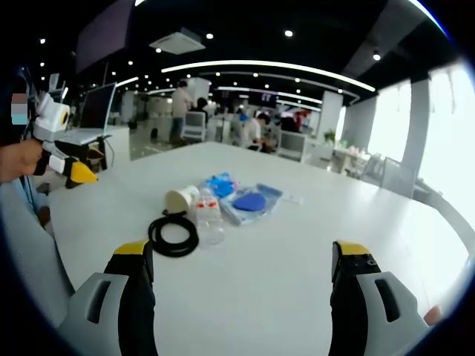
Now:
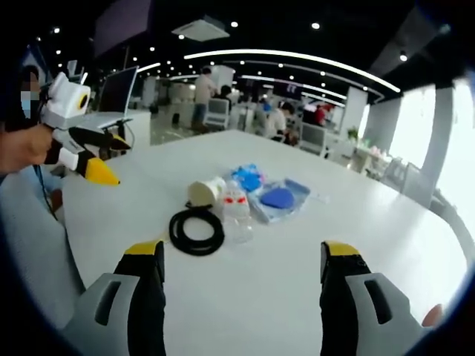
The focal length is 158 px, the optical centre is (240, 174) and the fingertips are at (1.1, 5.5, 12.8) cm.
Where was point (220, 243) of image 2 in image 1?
[195, 245]
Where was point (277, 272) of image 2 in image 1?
[251, 269]
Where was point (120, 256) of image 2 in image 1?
[109, 257]
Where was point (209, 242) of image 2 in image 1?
[185, 244]
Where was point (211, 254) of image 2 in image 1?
[187, 255]
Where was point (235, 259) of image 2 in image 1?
[210, 260]
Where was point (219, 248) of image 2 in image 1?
[194, 250]
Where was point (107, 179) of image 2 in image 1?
[89, 178]
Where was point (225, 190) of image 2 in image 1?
[197, 197]
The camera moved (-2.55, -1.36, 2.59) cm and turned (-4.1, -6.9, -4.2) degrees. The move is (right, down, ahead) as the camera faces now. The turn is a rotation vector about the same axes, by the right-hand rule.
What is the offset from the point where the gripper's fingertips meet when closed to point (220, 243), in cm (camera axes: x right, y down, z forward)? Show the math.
Same point in image 1: (195, 245)
Lens distortion: too large to triangulate
Depth ≈ 26.6 cm
Right of the camera ≈ -3.7 cm
Down from the camera ≈ 12.6 cm
From the fingertips = (right, down, depth) − fingertips = (-3.7, 12.6, 26.6) − (1.1, 5.5, 12.8) = (-4.8, 7.1, 13.8) cm
Between the fingers? no
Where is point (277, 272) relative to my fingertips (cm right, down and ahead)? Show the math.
Same point in image 1: (251, 269)
Lens distortion: too large to triangulate
Depth ≈ 22.8 cm
Right of the camera ≈ 6.4 cm
Down from the camera ≈ 16.9 cm
From the fingertips = (right, down, depth) − fingertips = (6.4, 16.9, 22.8) − (1.1, 5.5, 12.8) = (5.3, 11.4, 10.0) cm
Between the fingers? no
